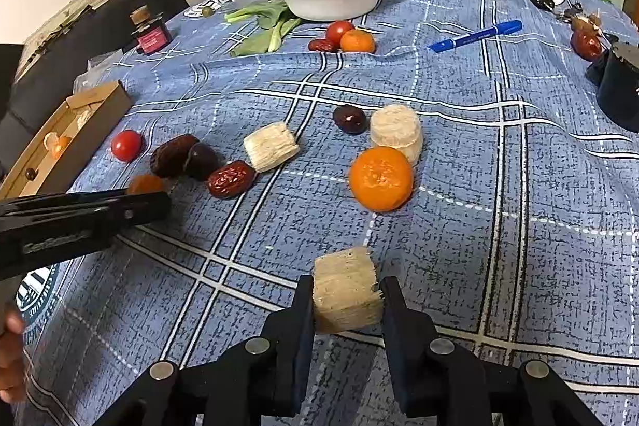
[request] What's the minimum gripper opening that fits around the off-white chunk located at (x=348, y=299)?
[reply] 2 centimeters
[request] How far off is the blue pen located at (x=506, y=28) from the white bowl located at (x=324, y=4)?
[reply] 20 centimeters
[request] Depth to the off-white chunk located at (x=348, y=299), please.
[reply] 10 centimeters
